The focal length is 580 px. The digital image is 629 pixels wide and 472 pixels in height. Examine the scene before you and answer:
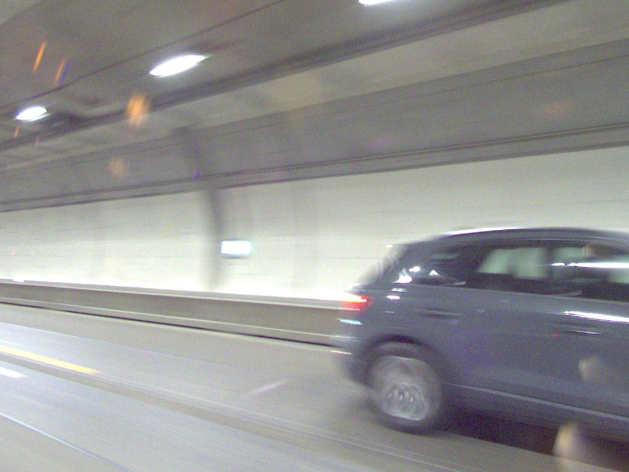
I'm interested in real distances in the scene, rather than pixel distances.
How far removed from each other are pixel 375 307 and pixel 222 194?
12.4m

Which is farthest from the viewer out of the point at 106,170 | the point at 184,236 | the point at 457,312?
the point at 106,170

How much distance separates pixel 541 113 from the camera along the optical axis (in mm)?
10668

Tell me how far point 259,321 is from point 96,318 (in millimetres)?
4671

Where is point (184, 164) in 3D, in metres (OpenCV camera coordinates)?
(-3.84, -2.05, 16.87)

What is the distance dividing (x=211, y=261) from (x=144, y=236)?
11.7 ft

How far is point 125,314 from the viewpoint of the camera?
11346 mm

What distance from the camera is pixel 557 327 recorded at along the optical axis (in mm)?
3852

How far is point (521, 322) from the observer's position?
3930mm

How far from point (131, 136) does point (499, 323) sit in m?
15.1

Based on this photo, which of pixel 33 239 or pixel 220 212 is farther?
pixel 33 239

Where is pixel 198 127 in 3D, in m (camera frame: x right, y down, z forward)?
(-3.15, -2.85, 15.57)

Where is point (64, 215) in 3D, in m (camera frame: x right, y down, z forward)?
(-9.83, -0.78, 22.28)

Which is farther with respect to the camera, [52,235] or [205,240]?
[52,235]

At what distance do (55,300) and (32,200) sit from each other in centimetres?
1195

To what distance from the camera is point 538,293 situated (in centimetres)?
429

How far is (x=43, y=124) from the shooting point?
629 inches

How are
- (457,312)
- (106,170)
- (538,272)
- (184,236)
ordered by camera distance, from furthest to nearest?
(106,170) > (184,236) > (538,272) > (457,312)

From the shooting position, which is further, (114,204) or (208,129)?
(114,204)

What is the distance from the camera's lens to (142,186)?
18.6m

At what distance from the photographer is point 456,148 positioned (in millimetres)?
11821

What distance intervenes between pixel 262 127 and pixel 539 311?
11.4 m

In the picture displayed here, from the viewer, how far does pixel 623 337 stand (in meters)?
3.57
